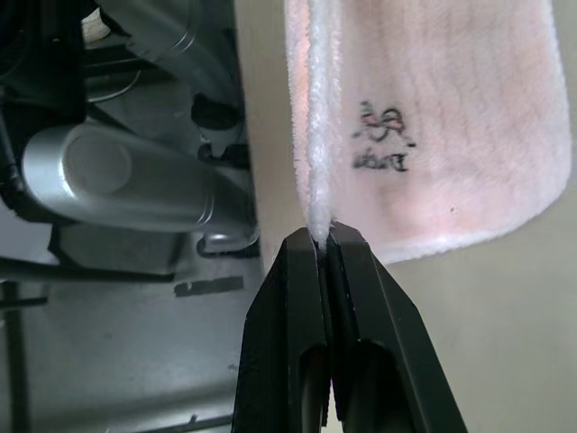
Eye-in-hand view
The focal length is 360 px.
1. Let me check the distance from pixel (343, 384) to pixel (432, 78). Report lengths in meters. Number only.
0.135
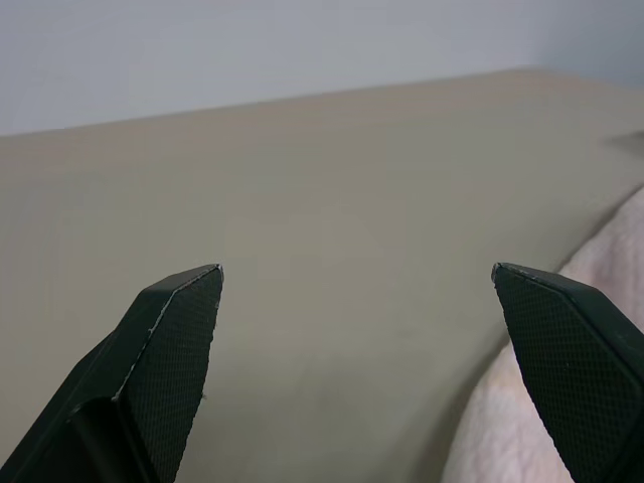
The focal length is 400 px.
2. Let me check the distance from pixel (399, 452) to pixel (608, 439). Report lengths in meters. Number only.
0.117
